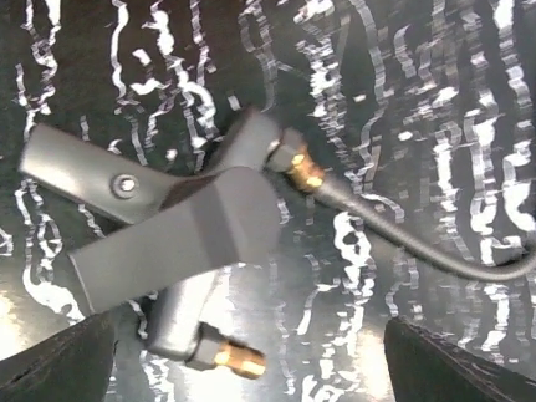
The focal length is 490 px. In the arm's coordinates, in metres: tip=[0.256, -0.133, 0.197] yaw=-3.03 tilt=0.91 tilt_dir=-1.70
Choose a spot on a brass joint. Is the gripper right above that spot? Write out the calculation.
Brass joint: at (246, 361)
Where the gripper would land: (175, 292)
Error right in the picture ≈ 0.048 m
Error up in the picture ≈ -0.046 m
Picture right, in the arm's axes = (cos(yaw), sin(yaw)) = (cos(-3.03), sin(-3.03)) = (-0.994, -0.111)
Picture up, in the arm's axes = (-sin(yaw), cos(yaw)) = (0.111, -0.994)
Move = error right × picture right + error up × picture up = 0.048 × (-0.994, -0.111) + (-0.046) × (0.111, -0.994) = (-0.053, 0.040) m
Goal = tip + move = (0.256, -0.133) + (-0.053, 0.040) = (0.203, -0.093) m
Length of the move = √((-0.053)² + 0.040²) = 0.066 m
Lined up (within 0.02 m)? 0.066 ≥ 0.02, so no
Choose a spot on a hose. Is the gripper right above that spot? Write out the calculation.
Hose: at (332, 192)
Where the gripper would land: (175, 292)
Error right in the picture ≈ 0.117 m
Error up in the picture ≈ 0.072 m
Picture right, in the arm's axes = (cos(yaw), sin(yaw)) = (cos(-3.03), sin(-3.03)) = (-0.994, -0.111)
Picture up, in the arm's axes = (-sin(yaw), cos(yaw)) = (0.111, -0.994)
Move = error right × picture right + error up × picture up = 0.117 × (-0.994, -0.111) + 0.072 × (0.111, -0.994) = (-0.108, -0.085) m
Goal = tip + move = (0.256, -0.133) + (-0.108, -0.085) = (0.148, -0.218) m
Length of the move = √((-0.108)² + (-0.085)²) = 0.137 m
Lined up (within 0.02 m)? 0.137 ≥ 0.02, so no
